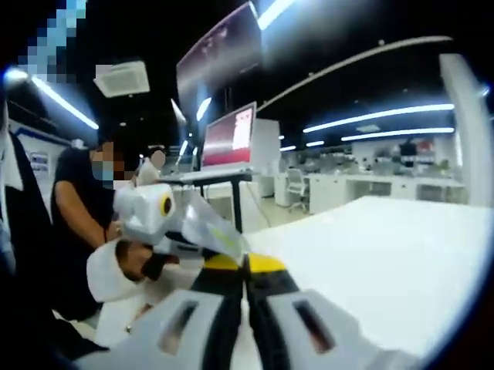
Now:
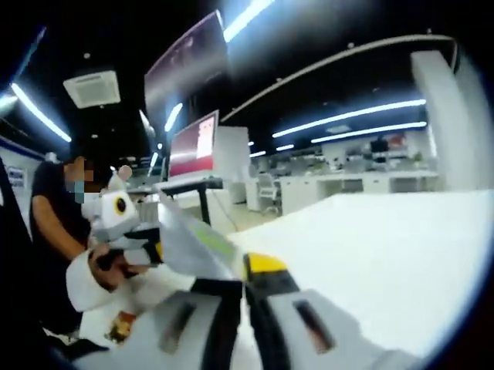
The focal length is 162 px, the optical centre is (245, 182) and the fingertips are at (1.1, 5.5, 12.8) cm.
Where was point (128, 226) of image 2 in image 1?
[169, 226]
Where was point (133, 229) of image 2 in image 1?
[171, 228]
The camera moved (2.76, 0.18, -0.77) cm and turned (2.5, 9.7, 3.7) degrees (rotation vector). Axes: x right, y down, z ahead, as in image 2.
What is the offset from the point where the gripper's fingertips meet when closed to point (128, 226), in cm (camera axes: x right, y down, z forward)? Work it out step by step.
In image 1: (169, 226)
Lens distortion: too large to triangulate
Depth by eye ≈ 18.9 cm
Right of the camera ≈ -17.5 cm
Down from the camera ≈ 6.5 cm
From the fingertips = (right, down, depth) − fingertips = (-17.5, 6.5, 18.9) − (1.1, 5.5, 12.8) = (-18.6, 1.0, 6.1) cm
Is that point where the fingertips would close? no
